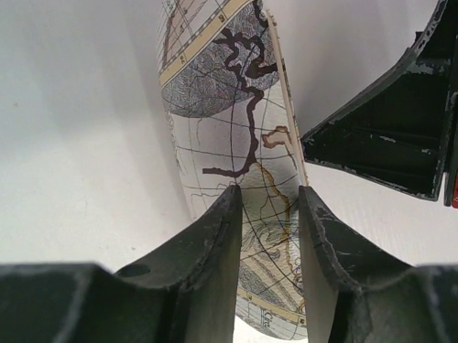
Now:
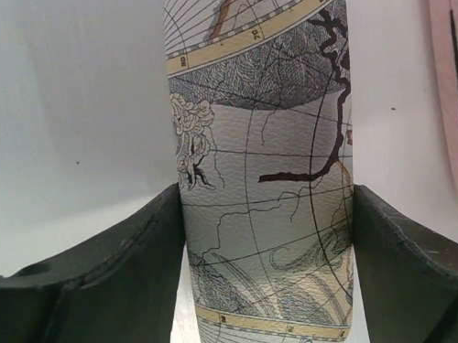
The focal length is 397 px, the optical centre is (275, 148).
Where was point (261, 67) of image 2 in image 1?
moved
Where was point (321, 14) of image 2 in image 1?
moved
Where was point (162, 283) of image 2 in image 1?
on the gripper
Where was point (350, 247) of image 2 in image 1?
moved
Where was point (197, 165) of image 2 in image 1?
moved
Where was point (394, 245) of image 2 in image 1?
on the gripper
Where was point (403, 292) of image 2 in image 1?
on the gripper
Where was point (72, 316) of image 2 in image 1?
on the gripper
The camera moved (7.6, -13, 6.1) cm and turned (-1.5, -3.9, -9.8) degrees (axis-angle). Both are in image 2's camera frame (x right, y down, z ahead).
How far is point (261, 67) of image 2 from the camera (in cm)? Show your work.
Same point in image 1: it moved, so can't triangulate
Depth ≈ 11.4 cm
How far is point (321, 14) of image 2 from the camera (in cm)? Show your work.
Same point in image 1: it moved, so can't triangulate
Depth ≈ 11.5 cm
